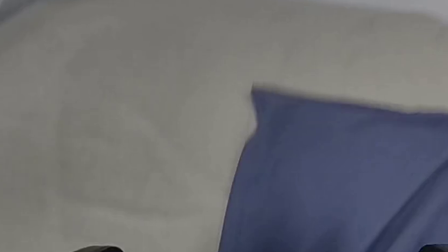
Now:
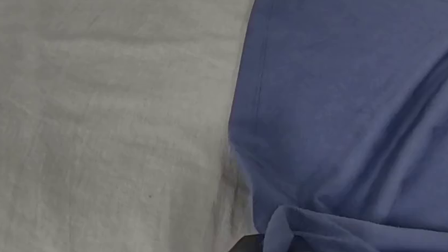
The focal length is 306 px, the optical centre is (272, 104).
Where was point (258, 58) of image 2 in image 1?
[236, 231]
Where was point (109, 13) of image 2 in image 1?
[116, 179]
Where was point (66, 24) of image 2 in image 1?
[81, 186]
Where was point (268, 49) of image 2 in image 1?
[245, 222]
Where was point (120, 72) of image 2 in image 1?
[128, 241]
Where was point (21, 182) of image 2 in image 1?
out of view
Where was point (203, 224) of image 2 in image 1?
out of view
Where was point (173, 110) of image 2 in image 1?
out of view
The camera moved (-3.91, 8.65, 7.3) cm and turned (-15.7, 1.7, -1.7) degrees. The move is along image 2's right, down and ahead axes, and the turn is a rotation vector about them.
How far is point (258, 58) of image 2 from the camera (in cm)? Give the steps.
Same point in image 1: (236, 231)
Lens distortion: too large to triangulate
Estimated depth ≈ 26.2 cm
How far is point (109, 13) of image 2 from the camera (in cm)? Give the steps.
Same point in image 1: (116, 179)
Lens distortion: too large to triangulate
Estimated depth ≈ 28.1 cm
